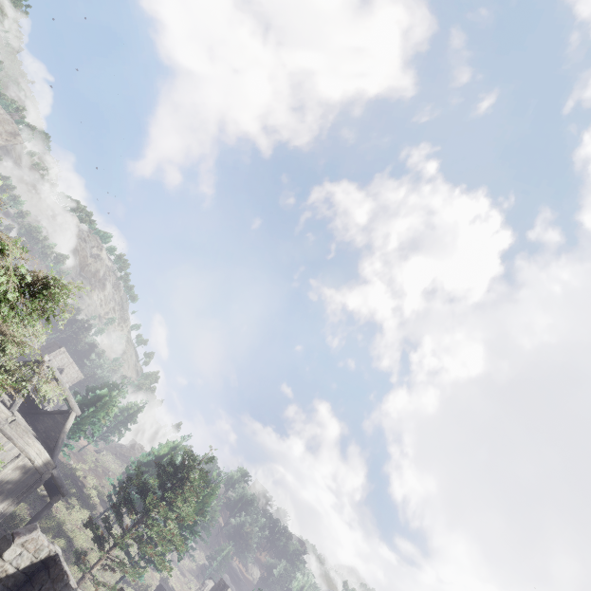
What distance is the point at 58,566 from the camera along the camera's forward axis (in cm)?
989

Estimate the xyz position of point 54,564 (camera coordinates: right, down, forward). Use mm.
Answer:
(-7854, 8806, 9957)

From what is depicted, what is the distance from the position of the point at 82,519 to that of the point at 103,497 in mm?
15205

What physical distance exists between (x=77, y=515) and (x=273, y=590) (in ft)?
193

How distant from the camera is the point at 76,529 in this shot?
2869cm

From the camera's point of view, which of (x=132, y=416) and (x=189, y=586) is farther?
(x=132, y=416)

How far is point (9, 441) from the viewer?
17677 mm

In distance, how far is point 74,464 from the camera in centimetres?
4396

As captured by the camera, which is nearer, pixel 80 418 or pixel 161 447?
pixel 80 418

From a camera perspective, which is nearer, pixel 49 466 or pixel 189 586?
pixel 49 466

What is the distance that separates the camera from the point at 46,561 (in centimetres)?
1005

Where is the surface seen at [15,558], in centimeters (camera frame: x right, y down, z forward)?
(-858, 808, 938)

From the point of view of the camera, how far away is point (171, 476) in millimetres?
21518

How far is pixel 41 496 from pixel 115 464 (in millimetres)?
49155

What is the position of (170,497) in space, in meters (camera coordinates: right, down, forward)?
(-8.90, 14.42, 21.66)

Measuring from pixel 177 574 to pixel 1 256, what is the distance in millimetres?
58552

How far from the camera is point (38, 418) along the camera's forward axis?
23.9 meters

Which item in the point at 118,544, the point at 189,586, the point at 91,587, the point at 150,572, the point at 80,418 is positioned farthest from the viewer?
the point at 189,586

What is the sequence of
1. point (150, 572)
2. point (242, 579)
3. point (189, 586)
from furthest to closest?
point (242, 579), point (189, 586), point (150, 572)

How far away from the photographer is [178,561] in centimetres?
2707

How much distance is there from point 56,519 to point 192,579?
3731 centimetres

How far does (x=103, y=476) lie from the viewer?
51.4 m

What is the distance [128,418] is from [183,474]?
42.4 m
